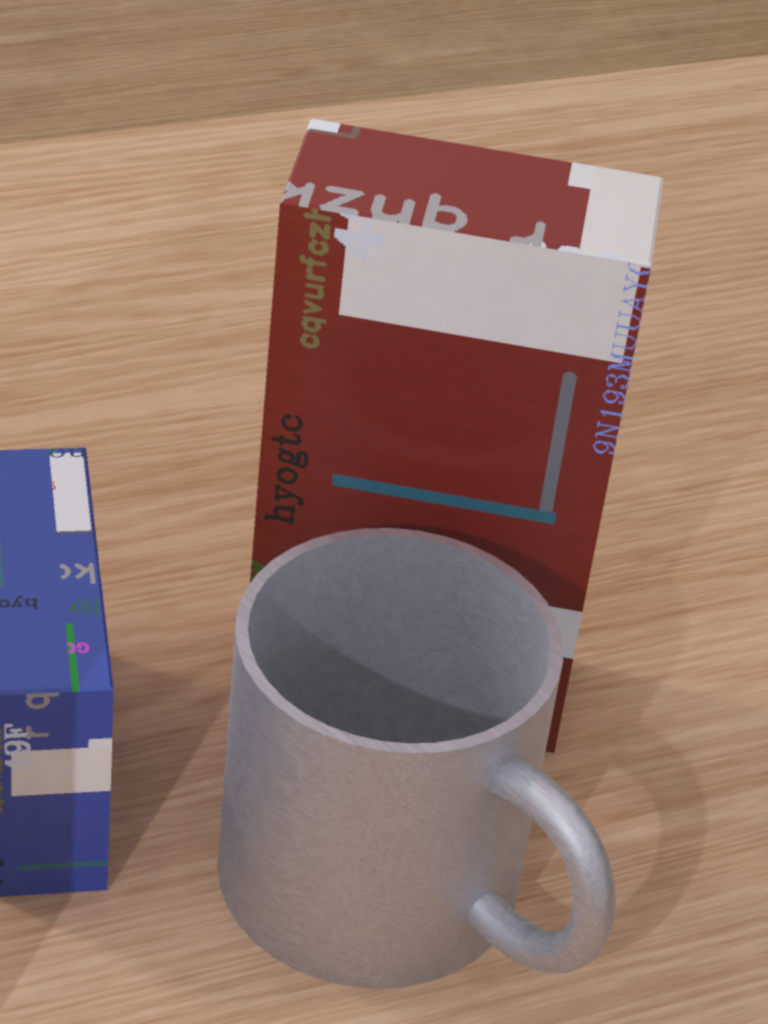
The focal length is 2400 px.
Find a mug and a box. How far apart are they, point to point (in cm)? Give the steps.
Mug: pixel (394, 818), depth ≈ 55.1 cm
Box: pixel (452, 352), depth ≈ 57.9 cm
Gap across the image ≈ 11.0 cm
Depth gap = 57.9 - 55.1 = 2.8 cm
Straight-line distance = sqrt(gap across the image^2 + depth gap^2) = sqrt(11.0^2 + 2.8^2) = 11.4 cm
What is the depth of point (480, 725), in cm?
62.1
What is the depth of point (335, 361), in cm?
58.6
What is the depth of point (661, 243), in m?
0.86
